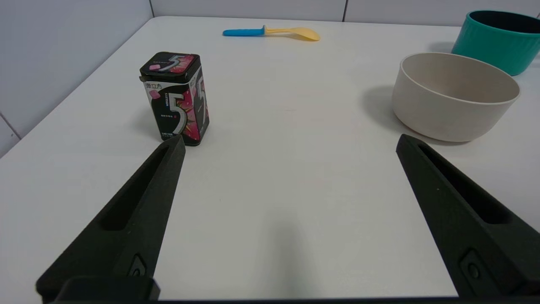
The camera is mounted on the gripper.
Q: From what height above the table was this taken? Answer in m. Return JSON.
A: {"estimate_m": 0.181}
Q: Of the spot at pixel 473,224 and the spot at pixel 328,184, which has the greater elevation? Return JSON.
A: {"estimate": "spot at pixel 473,224"}
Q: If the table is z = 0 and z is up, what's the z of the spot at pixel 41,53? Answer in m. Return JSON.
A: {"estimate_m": 0.052}
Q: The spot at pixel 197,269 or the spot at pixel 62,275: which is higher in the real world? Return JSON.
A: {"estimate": "spot at pixel 62,275"}
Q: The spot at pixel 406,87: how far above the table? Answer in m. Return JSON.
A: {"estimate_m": 0.047}
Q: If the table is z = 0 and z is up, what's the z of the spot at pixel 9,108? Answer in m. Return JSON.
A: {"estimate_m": 0.025}
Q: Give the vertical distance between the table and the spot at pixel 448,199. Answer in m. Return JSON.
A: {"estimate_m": 0.114}
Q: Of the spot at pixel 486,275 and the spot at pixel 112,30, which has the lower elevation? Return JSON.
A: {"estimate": "spot at pixel 112,30"}
